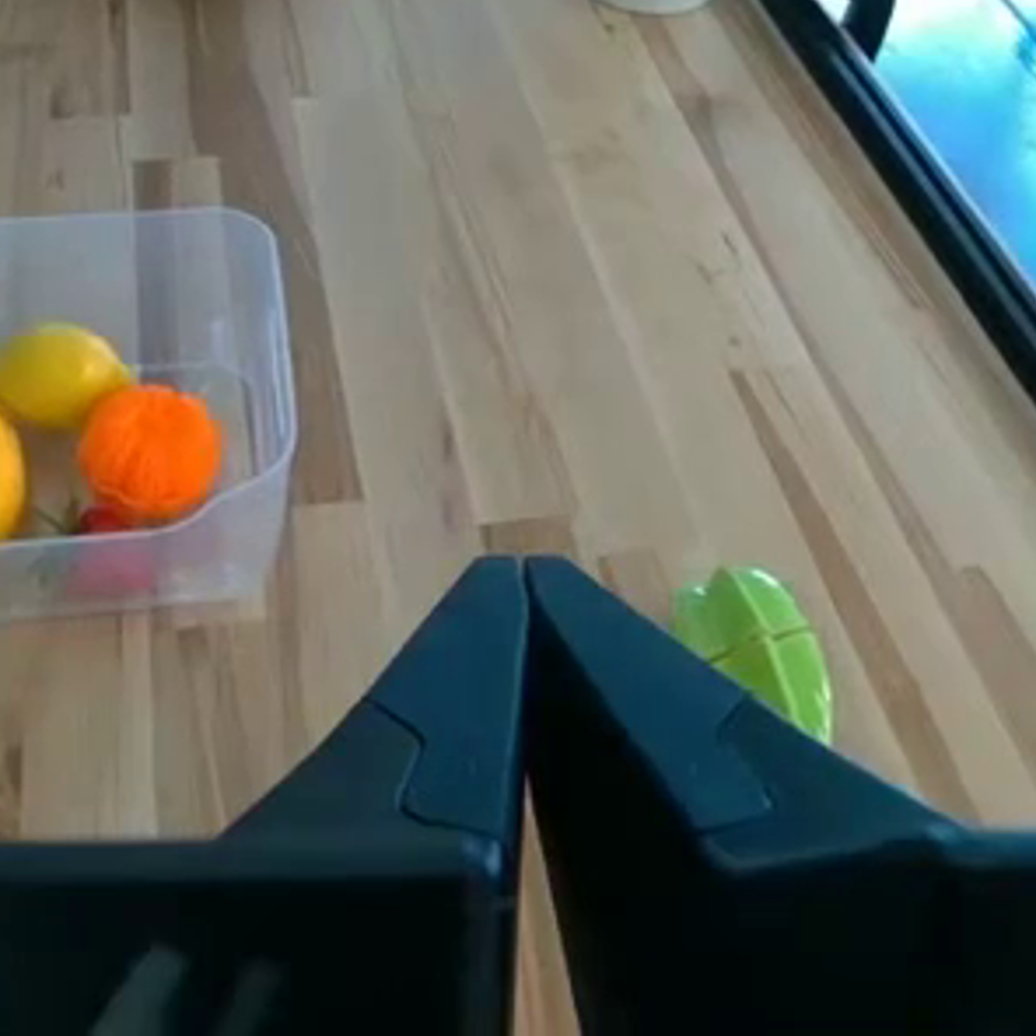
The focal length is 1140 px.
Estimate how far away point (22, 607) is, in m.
0.414
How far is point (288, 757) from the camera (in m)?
0.399
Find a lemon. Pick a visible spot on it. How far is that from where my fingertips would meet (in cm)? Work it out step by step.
Where the fingertips would meet: at (525, 605), depth ≈ 10.9 cm
Lemon: at (57, 369), depth ≈ 44.8 cm
Ahead = object depth - fingertip depth = 44.8 - 10.9 = 33.9 cm
Right of the fingertips ≈ -15.2 cm
Down from the fingertips ≈ -3.5 cm
Total distance = √(ahead² + right² + down²) = √(33.9² + (-15.2)² + (-3.5)²) = 37.3 cm
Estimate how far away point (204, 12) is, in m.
0.689
